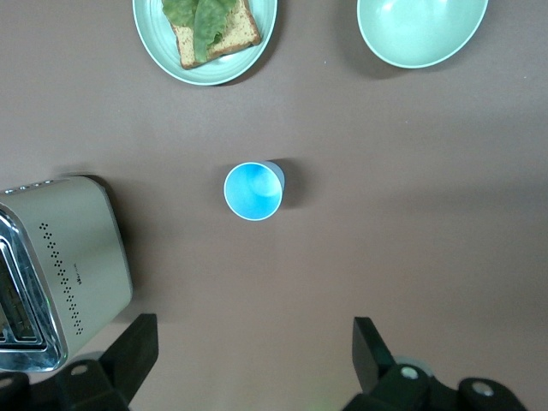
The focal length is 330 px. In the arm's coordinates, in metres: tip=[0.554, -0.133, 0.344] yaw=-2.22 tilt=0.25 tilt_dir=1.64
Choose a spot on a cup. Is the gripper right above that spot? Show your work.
Cup: at (253, 184)
Going straight down, the gripper lands at: (313, 192)
Offset right in the image ≈ -0.090 m
Offset up in the image ≈ 0.012 m
Image right, in the arm's axes = (cos(yaw), sin(yaw)) = (cos(-2.22), sin(-2.22)) = (-0.605, -0.797)
Image up, in the arm's axes = (-sin(yaw), cos(yaw)) = (0.797, -0.605)
Move = offset right × image right + offset up × image up = -0.090 × (-0.605, -0.797) + 0.012 × (0.797, -0.605) = (0.064, 0.064) m
New position = tip + move = (0.554, -0.133) + (0.064, 0.064) = (0.618, -0.069) m
Distance to move = √(0.064² + 0.064²) = 0.091 m
Lined up (within 0.02 m)? 0.091 ≥ 0.02, so no
